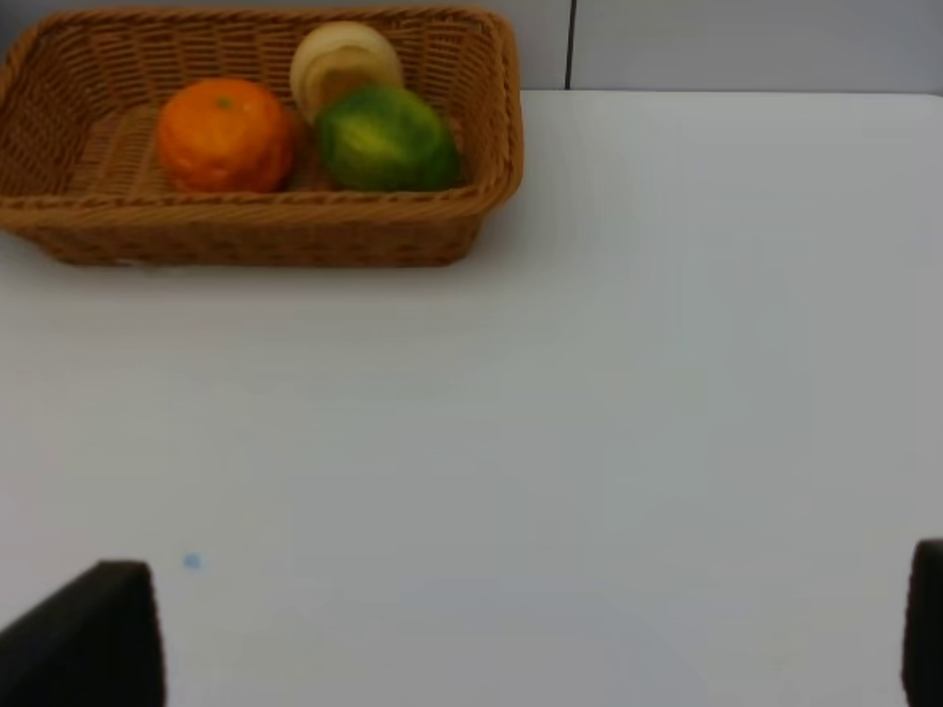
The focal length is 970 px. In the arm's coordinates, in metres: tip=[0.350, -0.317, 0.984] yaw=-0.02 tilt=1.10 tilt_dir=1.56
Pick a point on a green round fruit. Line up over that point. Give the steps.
Green round fruit: at (383, 142)
Where the gripper would land: below the picture
Error right in the picture ≈ -0.067 m
Error up in the picture ≈ 0.363 m
Picture right, in the arm's axes = (cos(yaw), sin(yaw)) = (cos(-0.02), sin(-0.02)) = (1.000, -0.020)
Picture up, in the arm's axes = (-sin(yaw), cos(yaw)) = (0.020, 1.000)
Move = error right * picture right + error up * picture up = -0.067 * (1.000, -0.020) + 0.363 * (0.020, 1.000) = (-0.060, 0.364) m
Goal = tip + move = (0.350, -0.317) + (-0.060, 0.364) = (0.290, 0.047) m
Distance to move = sqrt((-0.060)^2 + 0.364^2) = 0.369 m
Lined up before moving (within 0.02 m)? 0.369 >= 0.02, so no
